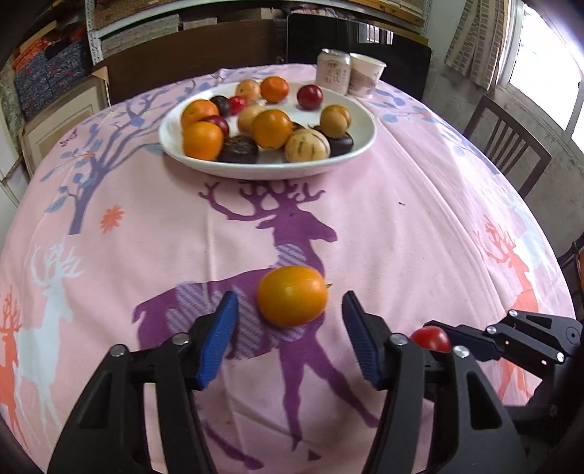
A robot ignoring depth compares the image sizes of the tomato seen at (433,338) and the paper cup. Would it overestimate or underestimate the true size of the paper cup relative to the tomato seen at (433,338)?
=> Underestimate
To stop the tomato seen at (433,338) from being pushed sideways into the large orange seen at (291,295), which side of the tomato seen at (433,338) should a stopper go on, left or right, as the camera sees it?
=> Left
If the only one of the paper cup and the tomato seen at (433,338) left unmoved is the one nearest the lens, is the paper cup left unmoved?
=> No
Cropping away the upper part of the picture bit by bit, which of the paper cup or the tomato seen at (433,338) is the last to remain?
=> The tomato
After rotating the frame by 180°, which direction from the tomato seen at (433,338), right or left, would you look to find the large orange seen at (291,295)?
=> Right
